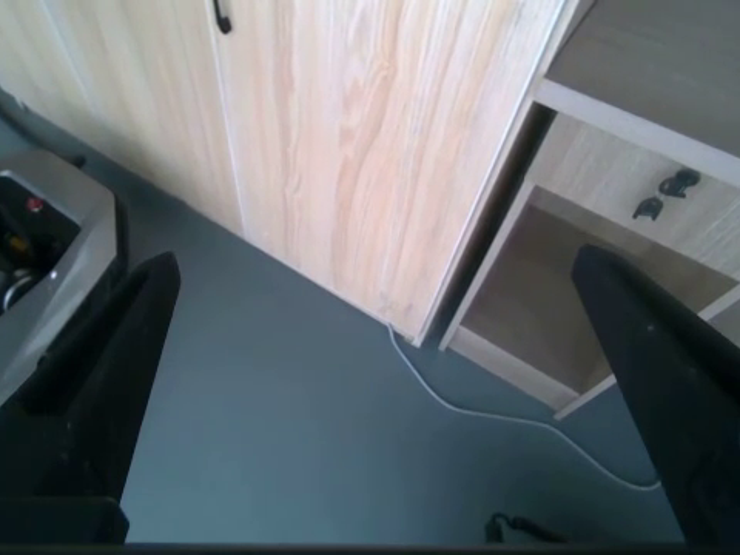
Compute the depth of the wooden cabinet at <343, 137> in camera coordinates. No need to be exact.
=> 74 cm
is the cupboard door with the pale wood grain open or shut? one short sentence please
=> the pale wood door looks shut.
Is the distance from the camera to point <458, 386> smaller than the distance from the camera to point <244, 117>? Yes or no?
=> no
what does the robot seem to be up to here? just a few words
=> unclear, gripper is empty near some furniture
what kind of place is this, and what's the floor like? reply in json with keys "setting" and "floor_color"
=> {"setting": "indoor room", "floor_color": "grey"}
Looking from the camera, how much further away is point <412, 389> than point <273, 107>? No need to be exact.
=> 33 cm
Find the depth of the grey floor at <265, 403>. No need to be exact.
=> 103 cm
